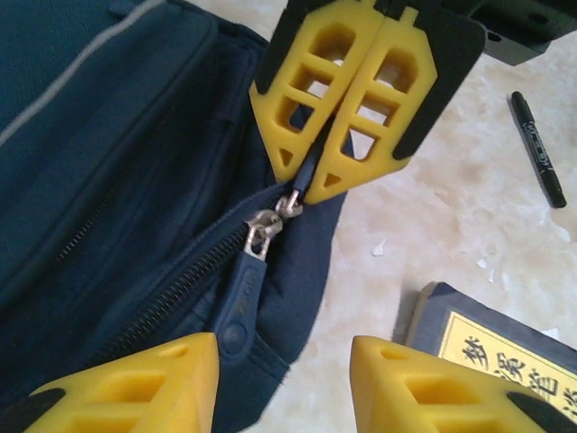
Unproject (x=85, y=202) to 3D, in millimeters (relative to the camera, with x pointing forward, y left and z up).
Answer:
(155, 85, 6)

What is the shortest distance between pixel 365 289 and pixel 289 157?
12.7 cm

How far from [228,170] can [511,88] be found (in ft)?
1.131

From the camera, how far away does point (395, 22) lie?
0.314 feet

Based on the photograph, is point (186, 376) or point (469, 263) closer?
point (186, 376)

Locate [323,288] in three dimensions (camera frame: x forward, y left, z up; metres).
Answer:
(0.137, -0.013, -0.026)

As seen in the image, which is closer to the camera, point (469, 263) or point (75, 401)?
point (75, 401)

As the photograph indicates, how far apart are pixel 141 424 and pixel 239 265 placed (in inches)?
2.15

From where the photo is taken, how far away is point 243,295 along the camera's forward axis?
10.4 centimetres

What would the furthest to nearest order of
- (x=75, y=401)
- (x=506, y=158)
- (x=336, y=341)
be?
(x=506, y=158), (x=336, y=341), (x=75, y=401)

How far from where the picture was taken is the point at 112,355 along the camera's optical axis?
0.296ft

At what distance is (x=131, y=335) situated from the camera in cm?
9.4

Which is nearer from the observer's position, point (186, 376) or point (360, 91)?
point (186, 376)

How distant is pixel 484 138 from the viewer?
1.084ft

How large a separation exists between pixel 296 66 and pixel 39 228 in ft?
0.381

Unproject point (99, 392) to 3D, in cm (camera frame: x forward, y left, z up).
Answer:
(6.5, 3.3, -3.1)

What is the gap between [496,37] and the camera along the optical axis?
0.128 metres

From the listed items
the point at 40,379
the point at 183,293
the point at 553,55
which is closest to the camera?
the point at 183,293

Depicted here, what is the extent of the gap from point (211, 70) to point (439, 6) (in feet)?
0.502

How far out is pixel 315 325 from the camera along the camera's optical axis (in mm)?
208

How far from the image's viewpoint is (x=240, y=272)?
105mm

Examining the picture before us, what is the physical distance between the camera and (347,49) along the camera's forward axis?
0.111 meters
